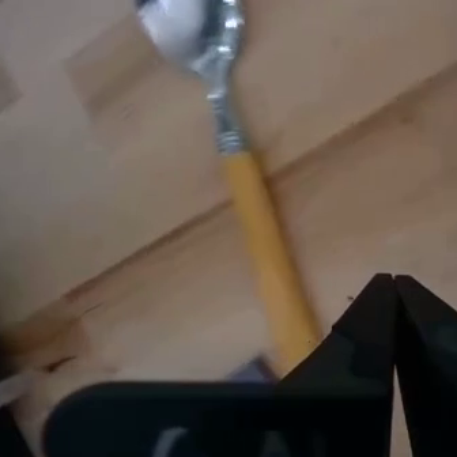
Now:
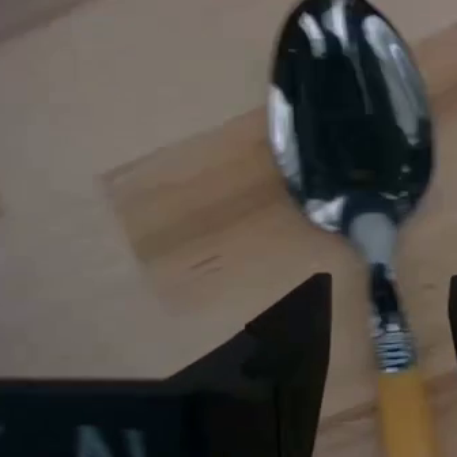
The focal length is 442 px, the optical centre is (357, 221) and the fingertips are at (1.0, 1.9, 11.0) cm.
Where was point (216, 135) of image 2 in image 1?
[120, 25]
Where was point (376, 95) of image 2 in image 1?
out of view
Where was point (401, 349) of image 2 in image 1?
[234, 135]
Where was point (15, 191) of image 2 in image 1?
[24, 78]
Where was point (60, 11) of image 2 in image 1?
out of view
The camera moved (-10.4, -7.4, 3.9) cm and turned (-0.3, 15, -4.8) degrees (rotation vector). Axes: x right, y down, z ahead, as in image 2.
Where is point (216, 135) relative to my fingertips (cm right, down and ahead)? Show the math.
Match in image 1: (120, 25)
Lens distortion: small
Without the rotation = (120, 25) rotated by (0.3, -15, 4.8) degrees = (-36, -46)
Disparity in x = -36 − 216 = -252 px
Pixels from centre = -36 − 357 = -393 px
Depth = (focal length × move right − pixels from centre × move ahead) / disparity = (442 × (-10.4) − (-393) × 3.9) / (-252) = (-4596.8 − (-1532.7)) / (-252) = -3064.1 / (-252) = 12.2 cm
Right of the camera = (x − centre x) × depth / focal length = (216 − 357) × 12.2 / 442 = -3.9 cm
Down from the camera = (y − centre y) × depth / focal length = (135 − 221) × 12.2 / 442 = -2.4 cm
Offset = (right, down, depth) − fingertips = (-3.9, -2.4, 12.2) − (1.0, 1.9, 11.0) = (-4.9, -4.3, 1.2) cm
Between the fingers? no
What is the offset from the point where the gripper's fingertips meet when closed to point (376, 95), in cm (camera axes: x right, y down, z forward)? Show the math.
Match in image 1: out of view, so can't triangulate
Estimated depth ≈ 10.3 cm
Right of the camera = (x − centre x) × depth / focal length = (376 − 357) × 10.3 / 442 = 0.4 cm
Down from the camera = (y − centre y) × depth / focal length = (95 − 221) × 10.3 / 442 = -2.9 cm
Offset = (right, down, depth) − fingertips = (0.4, -2.9, 10.3) − (1.0, 1.9, 11.0) = (-0.6, -4.8, -0.7) cm
Between the fingers? no
